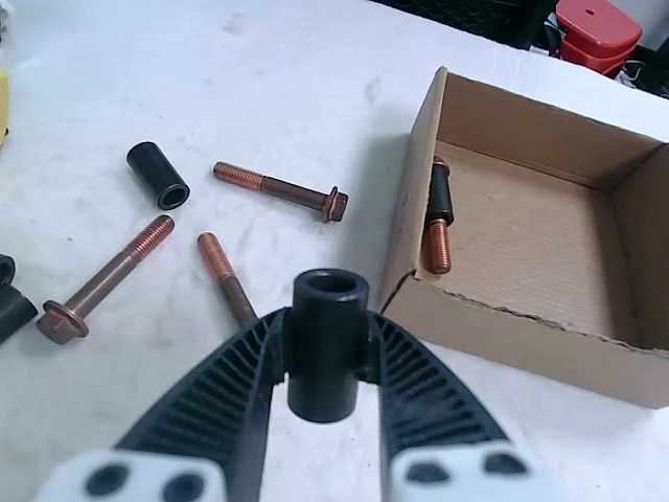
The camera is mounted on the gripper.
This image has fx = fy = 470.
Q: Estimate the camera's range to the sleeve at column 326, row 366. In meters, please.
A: roughly 0.122 m
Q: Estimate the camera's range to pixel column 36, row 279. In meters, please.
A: roughly 0.207 m
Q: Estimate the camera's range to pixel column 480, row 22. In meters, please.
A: roughly 0.659 m
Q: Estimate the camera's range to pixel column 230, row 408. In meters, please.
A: roughly 0.092 m
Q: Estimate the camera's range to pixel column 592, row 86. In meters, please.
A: roughly 0.410 m
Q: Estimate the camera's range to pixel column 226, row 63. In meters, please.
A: roughly 0.319 m
